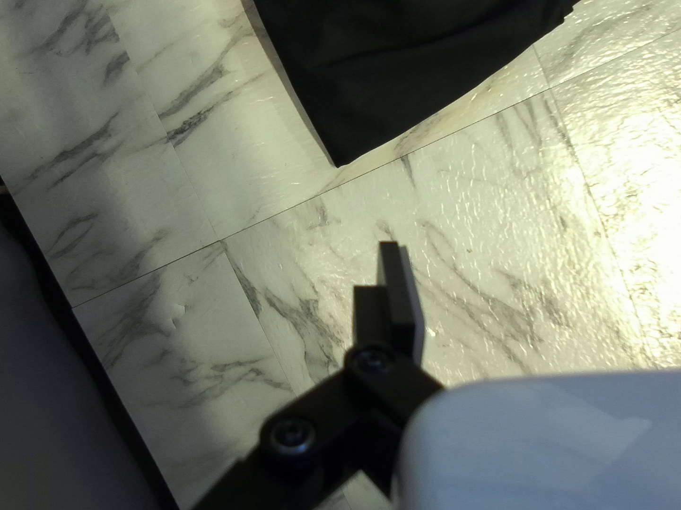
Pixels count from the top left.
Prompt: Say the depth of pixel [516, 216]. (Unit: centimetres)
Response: Pixel [516, 216] appears at a camera distance of 44.3 cm.

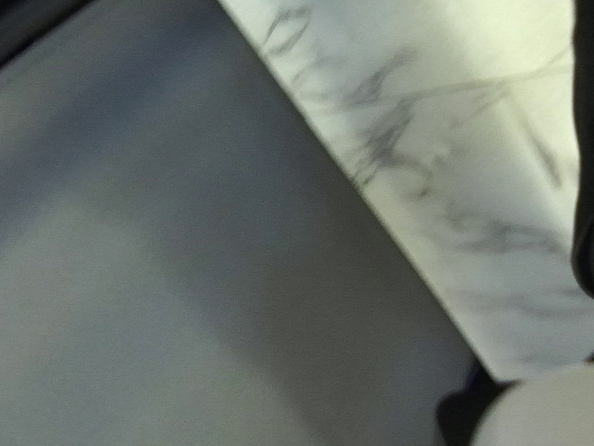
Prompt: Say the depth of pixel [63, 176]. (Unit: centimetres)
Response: Pixel [63, 176] appears at a camera distance of 40.0 cm.

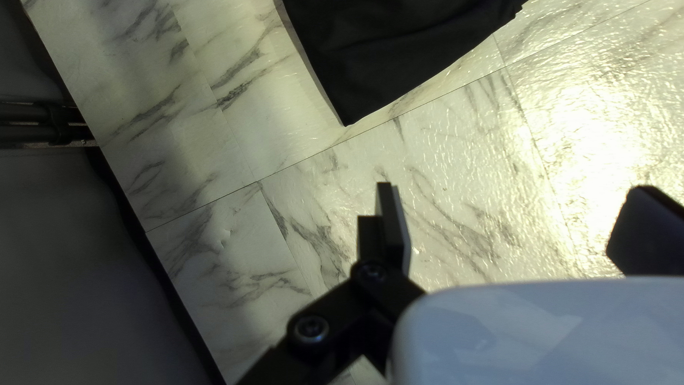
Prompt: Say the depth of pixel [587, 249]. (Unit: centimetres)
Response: Pixel [587, 249] appears at a camera distance of 44.7 cm.

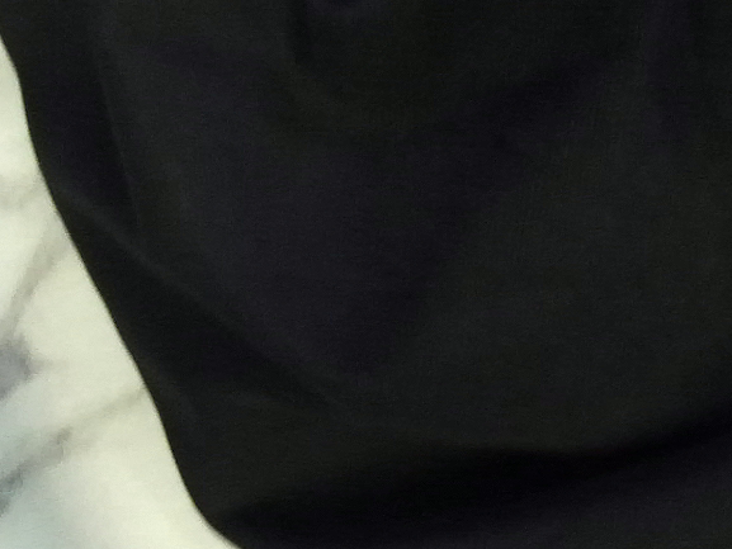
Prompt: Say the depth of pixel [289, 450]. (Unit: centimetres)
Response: Pixel [289, 450] appears at a camera distance of 27.2 cm.

